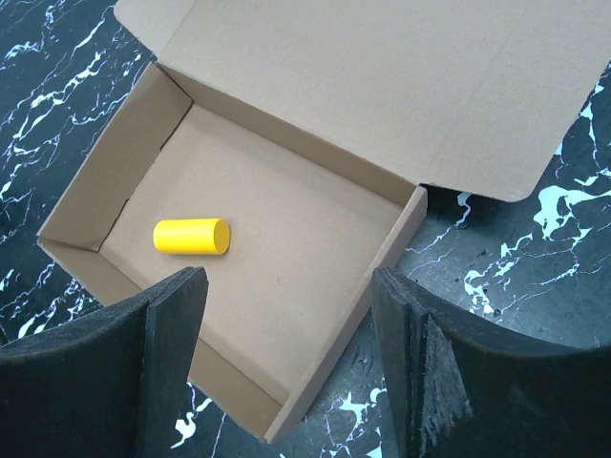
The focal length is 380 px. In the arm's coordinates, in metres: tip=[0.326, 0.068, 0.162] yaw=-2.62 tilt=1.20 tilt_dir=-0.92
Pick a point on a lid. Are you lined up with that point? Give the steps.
Lid: at (456, 95)
Spot straight below the gripper: (350, 309)
Gap right in the picture ~ 0.085 m
Gap up in the picture ~ 0.124 m
Picture right, in the arm's axes = (cos(yaw), sin(yaw)) = (cos(-2.62), sin(-2.62)) = (-0.867, -0.498)
Picture up, in the arm's axes = (-sin(yaw), cos(yaw)) = (0.498, -0.867)
Move = gap right * picture right + gap up * picture up = 0.085 * (-0.867, -0.498) + 0.124 * (0.498, -0.867) = (-0.012, -0.150) m
Target = tip + move = (0.326, 0.068) + (-0.012, -0.150) = (0.314, -0.082) m
Length of the move = sqrt((-0.012)**2 + (-0.150)**2) = 0.150 m
Lined up (within 0.02 m)? 0.150 >= 0.02, so no
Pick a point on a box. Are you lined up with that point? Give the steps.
Box: at (293, 119)
Spot straight below the gripper: (350, 309)
Gap right in the picture ~ -0.024 m
Gap up in the picture ~ 0.129 m
Picture right, in the arm's axes = (cos(yaw), sin(yaw)) = (cos(-2.62), sin(-2.62)) = (-0.867, -0.498)
Picture up, in the arm's axes = (-sin(yaw), cos(yaw)) = (0.498, -0.867)
Move = gap right * picture right + gap up * picture up = -0.024 * (-0.867, -0.498) + 0.129 * (0.498, -0.867) = (0.085, -0.100) m
Target = tip + move = (0.326, 0.068) + (0.085, -0.100) = (0.411, -0.032) m
Length of the move = sqrt(0.085**2 + (-0.100)**2) = 0.131 m
Lined up (within 0.02 m)? 0.131 >= 0.02, so no
